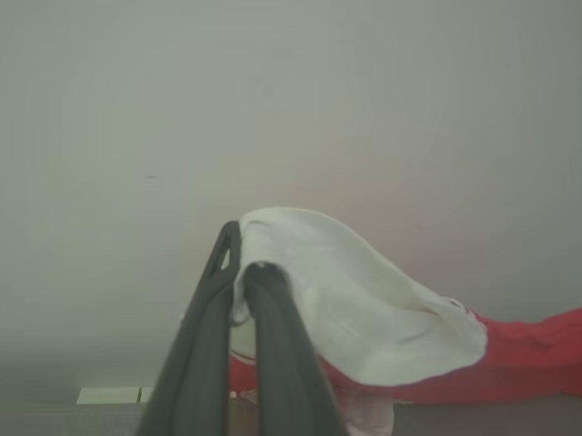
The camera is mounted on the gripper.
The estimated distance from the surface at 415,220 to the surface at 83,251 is 40.7 cm.
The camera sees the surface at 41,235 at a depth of 31.7 cm.
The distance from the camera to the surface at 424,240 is 39.7 cm.
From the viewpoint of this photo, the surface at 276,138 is 30.8 cm away.
